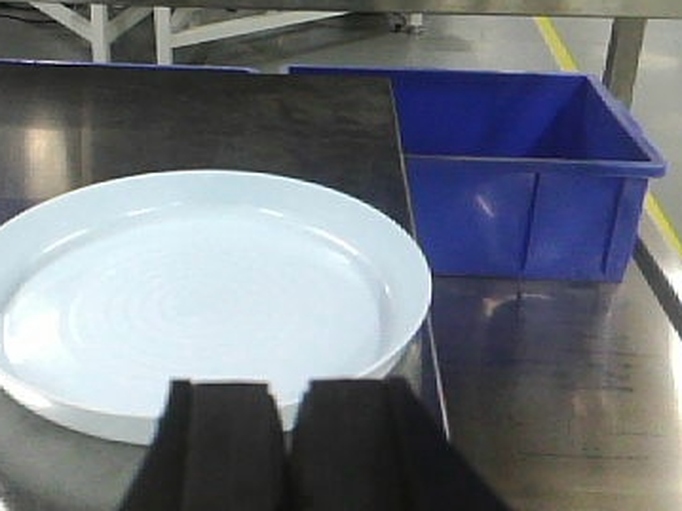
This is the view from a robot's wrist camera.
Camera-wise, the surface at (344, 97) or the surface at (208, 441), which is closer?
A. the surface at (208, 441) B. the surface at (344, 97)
A. the surface at (208, 441)
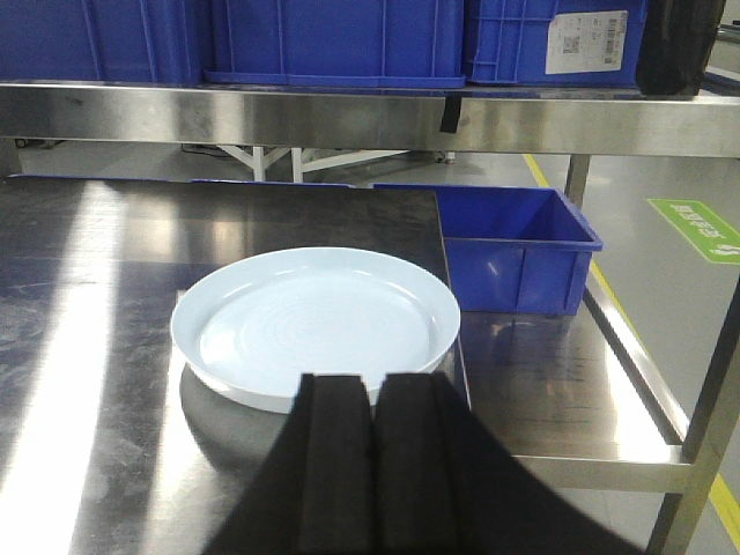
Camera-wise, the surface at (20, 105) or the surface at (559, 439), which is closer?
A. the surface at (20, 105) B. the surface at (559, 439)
A. the surface at (20, 105)
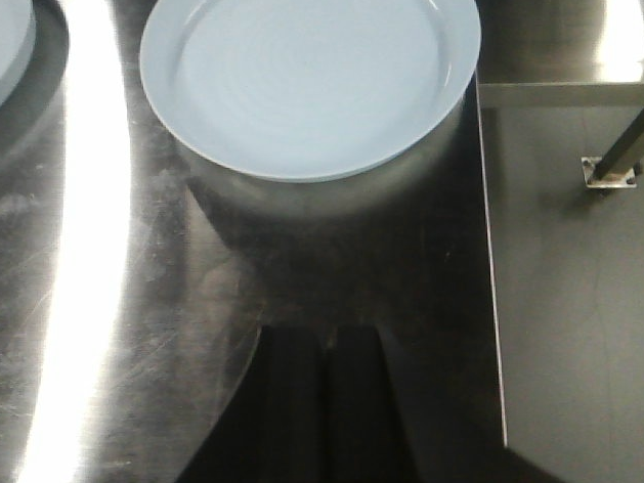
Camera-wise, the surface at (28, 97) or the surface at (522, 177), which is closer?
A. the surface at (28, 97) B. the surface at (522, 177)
A. the surface at (28, 97)
